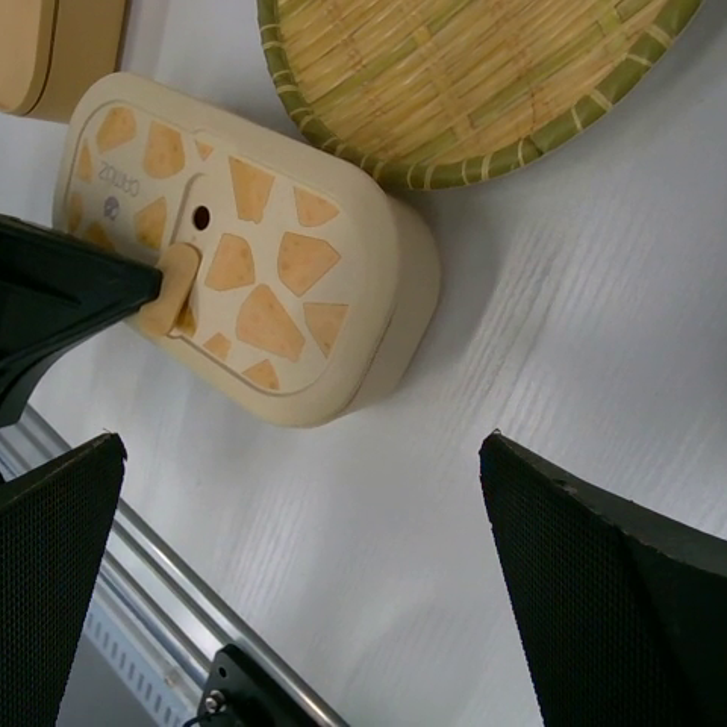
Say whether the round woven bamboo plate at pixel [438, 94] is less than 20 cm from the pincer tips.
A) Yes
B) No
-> A)
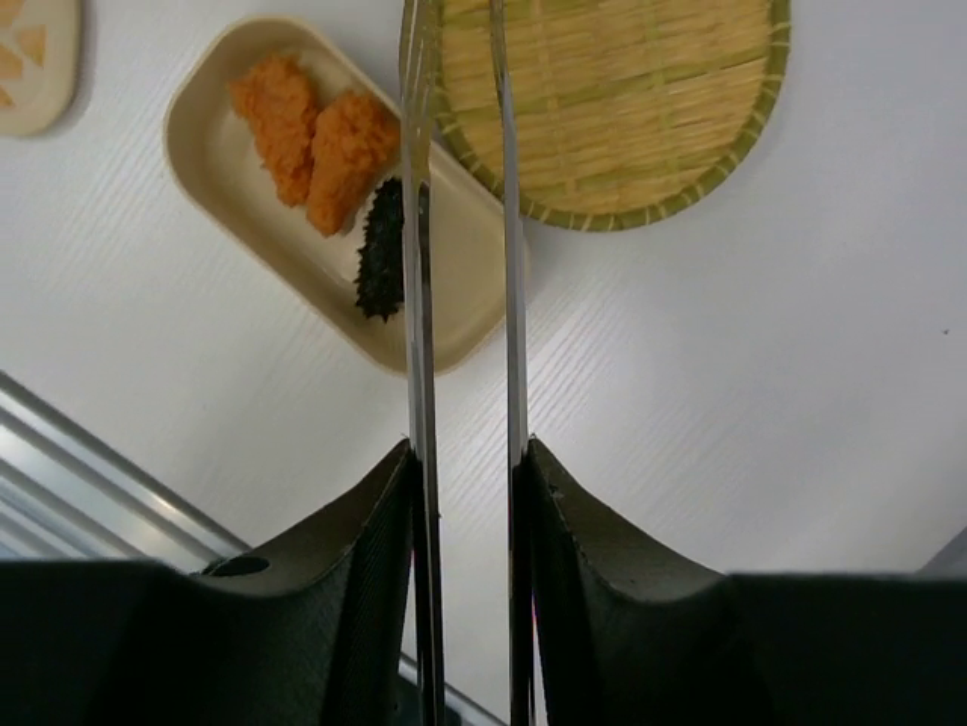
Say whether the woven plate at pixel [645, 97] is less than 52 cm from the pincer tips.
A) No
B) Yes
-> B)
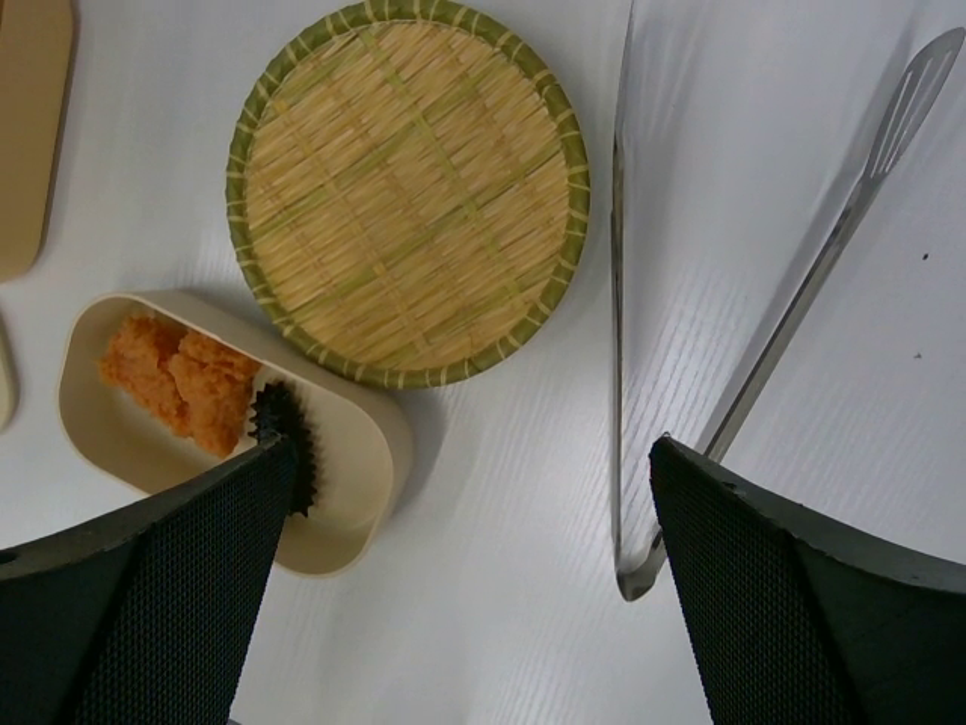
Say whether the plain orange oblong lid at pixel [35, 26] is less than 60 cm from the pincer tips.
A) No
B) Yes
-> B)
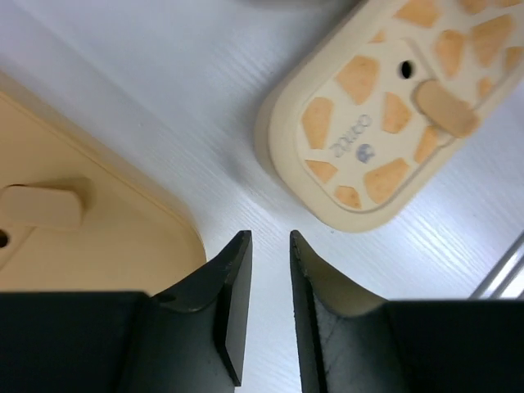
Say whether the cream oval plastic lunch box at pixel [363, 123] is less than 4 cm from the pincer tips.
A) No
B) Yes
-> A)
